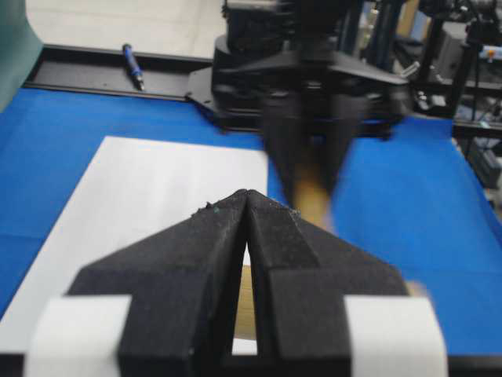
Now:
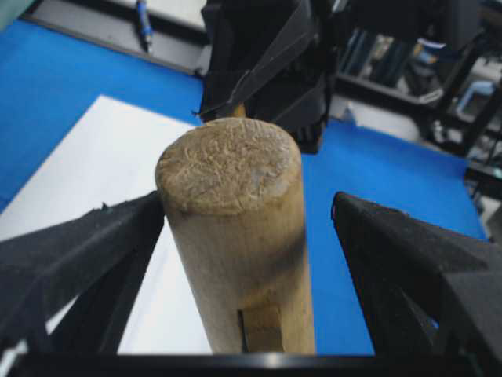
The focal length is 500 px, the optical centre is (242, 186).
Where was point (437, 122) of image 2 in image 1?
[420, 92]
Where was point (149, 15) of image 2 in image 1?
[136, 57]
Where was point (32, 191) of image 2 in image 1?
[63, 226]
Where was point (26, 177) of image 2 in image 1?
[56, 216]
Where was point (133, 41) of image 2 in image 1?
[126, 83]
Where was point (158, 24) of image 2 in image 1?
[145, 63]
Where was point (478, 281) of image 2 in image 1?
on the gripper
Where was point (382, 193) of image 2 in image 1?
[376, 166]
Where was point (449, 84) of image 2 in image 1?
[424, 54]
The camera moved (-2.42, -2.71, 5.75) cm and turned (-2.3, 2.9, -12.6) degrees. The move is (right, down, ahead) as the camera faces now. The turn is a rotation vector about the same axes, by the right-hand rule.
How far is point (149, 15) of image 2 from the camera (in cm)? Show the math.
Match in image 1: (136, 57)
Lens distortion: small
With the camera's turn undone = (136, 57) rotated by (2.3, -2.9, 12.6) degrees = (142, 11)
Shift in x = 142 - 149 = -7 px, too small to triangulate
Estimated depth ~ 83.4 cm
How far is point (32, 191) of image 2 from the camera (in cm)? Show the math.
Match in image 1: (63, 226)
Lens distortion: small
With the camera's turn undone = (63, 226) rotated by (2.3, -2.9, 12.6) degrees = (32, 163)
Shift in y = 163 - 191 = -28 px
Pixels from centre = 163 - 186 = -23 px
Depth = (focal length * move down - pixels from centre * move ahead) / shift = (500 * (-2.71) - (-23) * 5.75) / (-28) = (-1355 - (-132.25)) / (-28) = -1222.75 / (-28) = 43.7 cm
